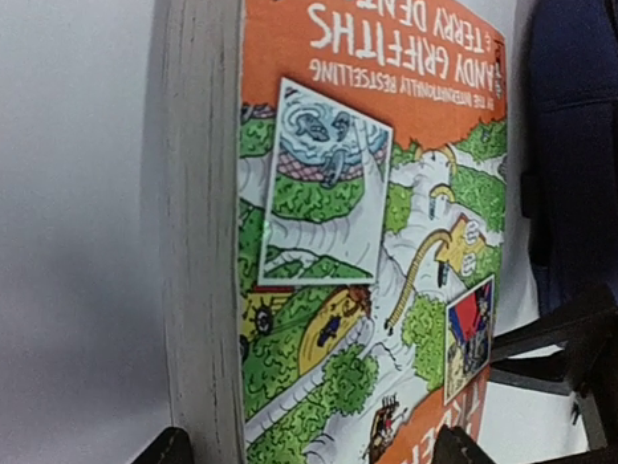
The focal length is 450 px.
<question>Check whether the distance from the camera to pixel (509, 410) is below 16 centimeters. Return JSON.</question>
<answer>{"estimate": false}</answer>
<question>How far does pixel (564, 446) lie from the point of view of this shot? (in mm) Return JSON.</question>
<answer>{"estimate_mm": 439}</answer>
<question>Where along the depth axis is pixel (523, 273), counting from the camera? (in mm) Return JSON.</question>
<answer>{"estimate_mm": 252}</answer>
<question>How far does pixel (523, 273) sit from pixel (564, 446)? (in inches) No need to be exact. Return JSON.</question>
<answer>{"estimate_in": 14}</answer>
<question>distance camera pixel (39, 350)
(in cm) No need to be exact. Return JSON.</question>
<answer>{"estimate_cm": 8}</answer>
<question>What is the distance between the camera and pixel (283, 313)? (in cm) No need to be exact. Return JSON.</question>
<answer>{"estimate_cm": 9}</answer>
